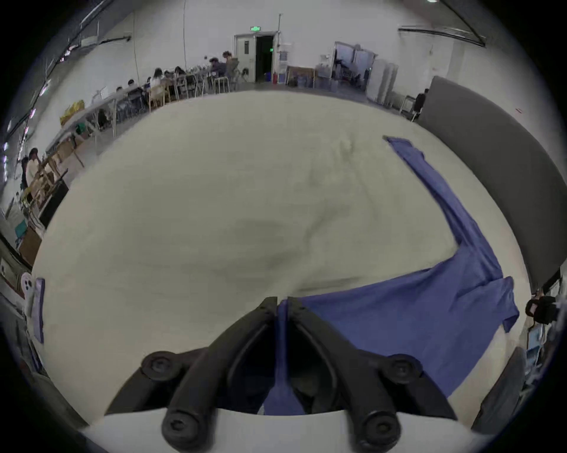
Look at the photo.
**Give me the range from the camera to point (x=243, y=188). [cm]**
22.5 centimetres

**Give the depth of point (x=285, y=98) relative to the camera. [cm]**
63.4 centimetres

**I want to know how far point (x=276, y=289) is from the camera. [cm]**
14.9 centimetres

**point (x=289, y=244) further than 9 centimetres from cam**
yes

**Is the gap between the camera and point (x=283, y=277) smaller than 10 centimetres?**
no

